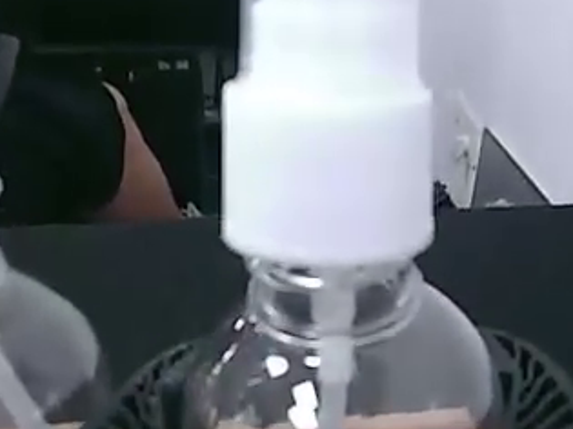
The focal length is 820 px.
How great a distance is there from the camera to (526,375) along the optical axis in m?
0.109

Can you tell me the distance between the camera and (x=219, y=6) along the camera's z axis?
5.398 feet

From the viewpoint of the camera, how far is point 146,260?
32.1 cm

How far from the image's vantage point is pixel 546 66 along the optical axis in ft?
3.358

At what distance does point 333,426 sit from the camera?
10.0 centimetres

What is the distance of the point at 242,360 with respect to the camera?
106mm

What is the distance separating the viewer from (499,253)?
0.294 meters

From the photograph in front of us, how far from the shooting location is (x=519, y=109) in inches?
44.00

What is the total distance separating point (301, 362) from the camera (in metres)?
0.101
